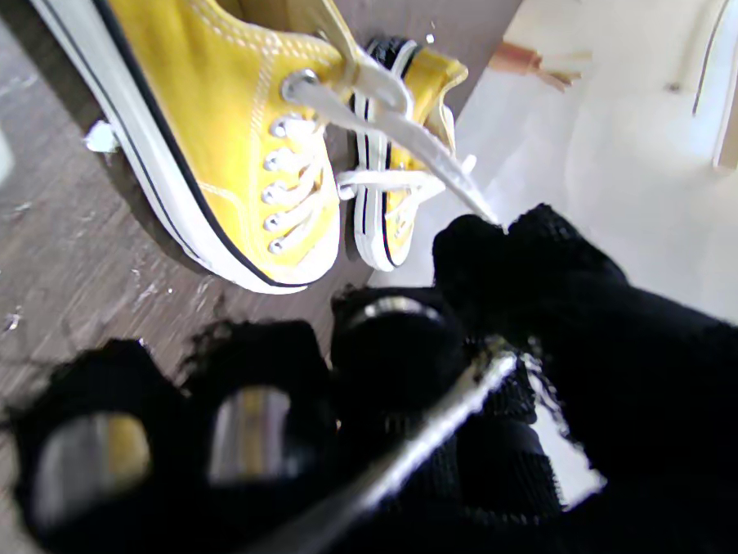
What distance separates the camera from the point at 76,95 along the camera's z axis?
13.8cm

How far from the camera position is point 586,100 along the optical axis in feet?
2.00

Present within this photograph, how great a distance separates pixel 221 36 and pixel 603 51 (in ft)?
2.16

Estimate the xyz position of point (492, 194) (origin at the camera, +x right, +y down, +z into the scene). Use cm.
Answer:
(16.1, -10.9, 59.7)

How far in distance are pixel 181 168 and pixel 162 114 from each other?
0.02 m

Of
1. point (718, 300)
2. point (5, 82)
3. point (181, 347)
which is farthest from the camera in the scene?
point (718, 300)

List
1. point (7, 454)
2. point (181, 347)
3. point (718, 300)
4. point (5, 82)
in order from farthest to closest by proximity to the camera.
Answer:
point (718, 300) > point (181, 347) > point (7, 454) > point (5, 82)

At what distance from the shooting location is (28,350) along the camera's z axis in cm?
16.1

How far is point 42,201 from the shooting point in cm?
14.2

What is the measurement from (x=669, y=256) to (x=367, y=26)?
1.565 ft

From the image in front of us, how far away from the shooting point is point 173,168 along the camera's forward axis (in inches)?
5.93

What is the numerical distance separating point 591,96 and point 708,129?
0.15 metres

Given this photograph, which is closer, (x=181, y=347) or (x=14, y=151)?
(x=14, y=151)

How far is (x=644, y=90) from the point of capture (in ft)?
1.98

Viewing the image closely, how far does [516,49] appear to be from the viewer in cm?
63.2

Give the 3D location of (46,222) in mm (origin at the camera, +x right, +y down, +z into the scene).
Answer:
(-111, -19, 147)

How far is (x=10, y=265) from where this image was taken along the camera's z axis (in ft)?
0.46

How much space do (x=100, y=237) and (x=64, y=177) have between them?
0.106ft

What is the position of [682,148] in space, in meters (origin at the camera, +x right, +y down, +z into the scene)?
(0.397, -0.163, 0.585)

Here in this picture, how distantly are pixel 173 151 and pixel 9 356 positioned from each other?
0.10 m

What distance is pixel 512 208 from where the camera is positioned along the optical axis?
590mm

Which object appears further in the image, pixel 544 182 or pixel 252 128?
pixel 544 182

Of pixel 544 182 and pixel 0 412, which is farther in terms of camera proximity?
pixel 544 182
